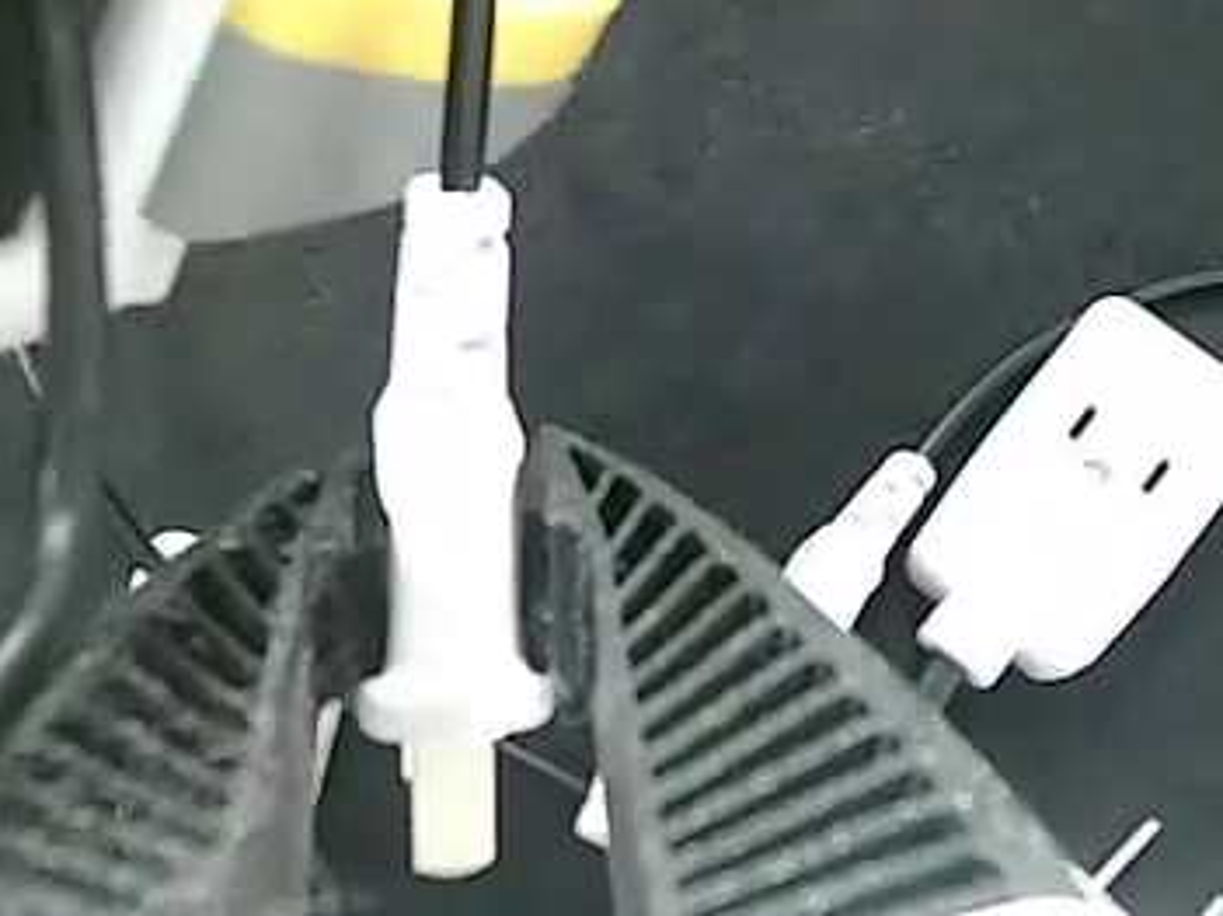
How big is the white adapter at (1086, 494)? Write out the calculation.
Real size ≈ 5.7 cm
Edges: (959, 664), (1197, 347)
Size in pixels = sqrt((1197 - 959)^2 + (664 - 347)^2) = 396 px
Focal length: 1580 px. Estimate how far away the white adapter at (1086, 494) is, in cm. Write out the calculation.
Depth = focal length * real size / size in pixels = 1580 * 5.7 / 396 = 22.7 cm
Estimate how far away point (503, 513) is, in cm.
12.9
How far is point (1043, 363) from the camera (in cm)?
24.8
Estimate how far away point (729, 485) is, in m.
0.240
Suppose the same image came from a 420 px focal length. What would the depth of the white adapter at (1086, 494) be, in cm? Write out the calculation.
Depth = focal length * real size / size in pixels = 420 * 5.7 / 396 = 6.0 cm
